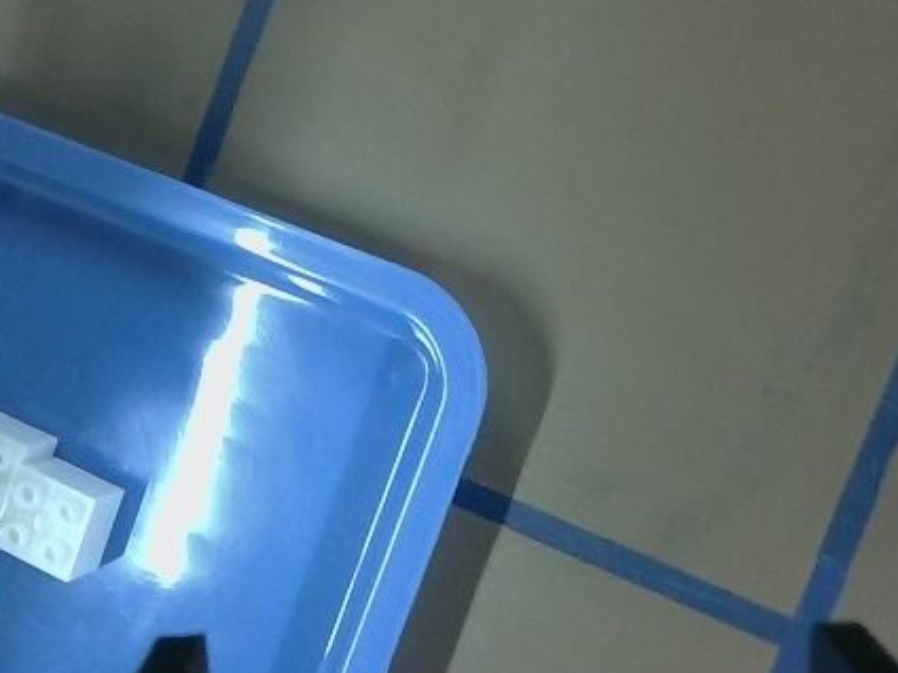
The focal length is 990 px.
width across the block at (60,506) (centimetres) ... 4
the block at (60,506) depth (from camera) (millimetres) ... 343
